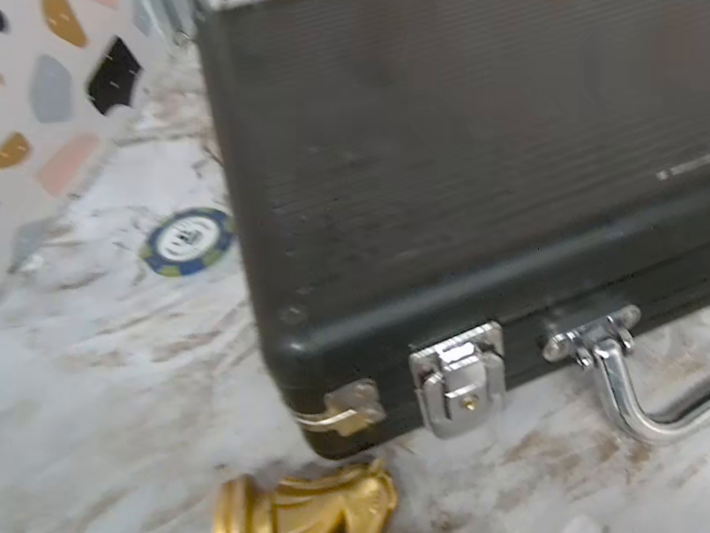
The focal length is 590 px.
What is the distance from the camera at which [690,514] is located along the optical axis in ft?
0.53

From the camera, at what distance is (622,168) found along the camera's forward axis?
17.2cm

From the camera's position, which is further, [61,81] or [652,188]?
[61,81]

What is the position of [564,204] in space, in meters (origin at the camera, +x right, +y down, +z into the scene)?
(0.063, -0.017, 0.168)

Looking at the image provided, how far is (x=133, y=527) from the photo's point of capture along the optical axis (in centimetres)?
20.8

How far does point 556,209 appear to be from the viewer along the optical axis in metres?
0.17

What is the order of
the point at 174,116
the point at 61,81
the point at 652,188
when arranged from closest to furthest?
the point at 652,188
the point at 174,116
the point at 61,81

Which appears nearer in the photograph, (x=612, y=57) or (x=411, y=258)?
(x=411, y=258)

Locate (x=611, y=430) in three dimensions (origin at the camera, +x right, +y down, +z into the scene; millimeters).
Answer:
(87, 52, 185)

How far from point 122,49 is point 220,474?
34.5cm

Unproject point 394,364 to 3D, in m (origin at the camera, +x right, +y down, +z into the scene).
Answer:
(0.013, 0.026, 0.166)

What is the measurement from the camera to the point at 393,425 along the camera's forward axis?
0.19 m

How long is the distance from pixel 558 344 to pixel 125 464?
15.5 centimetres

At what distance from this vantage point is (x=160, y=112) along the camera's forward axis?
37.7 centimetres

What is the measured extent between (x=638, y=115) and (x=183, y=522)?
195 mm

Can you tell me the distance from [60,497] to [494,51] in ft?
0.71

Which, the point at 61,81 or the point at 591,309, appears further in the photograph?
the point at 61,81

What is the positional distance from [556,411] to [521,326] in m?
0.04

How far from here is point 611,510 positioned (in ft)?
0.55

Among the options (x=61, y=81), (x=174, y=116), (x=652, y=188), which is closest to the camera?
(x=652, y=188)

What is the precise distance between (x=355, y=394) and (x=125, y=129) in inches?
10.20

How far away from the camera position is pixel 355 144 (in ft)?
0.68

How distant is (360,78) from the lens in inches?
9.28
